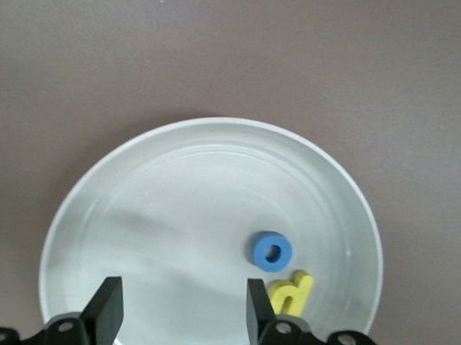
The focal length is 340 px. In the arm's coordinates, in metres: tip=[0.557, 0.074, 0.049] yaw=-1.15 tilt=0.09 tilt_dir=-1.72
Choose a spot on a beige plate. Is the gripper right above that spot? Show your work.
Beige plate: at (119, 214)
Spot straight below the gripper: (184, 254)
Offset right in the picture: about -0.038 m
Offset up in the picture: about 0.028 m
Picture right, in the arm's axes = (cos(yaw), sin(yaw)) = (cos(-1.15), sin(-1.15)) = (0.408, -0.913)
Picture up, in the arm's axes = (-sin(yaw), cos(yaw)) = (0.913, 0.408)
Move = offset right * picture right + offset up * picture up = -0.038 * (0.408, -0.913) + 0.028 * (0.913, 0.408) = (0.010, 0.046) m
New position = tip + move = (0.557, 0.074) + (0.010, 0.046) = (0.567, 0.120) m
Distance to move = sqrt(0.010^2 + 0.046^2) = 0.047 m
Lined up (within 0.02 m)? 0.047 >= 0.02, so no
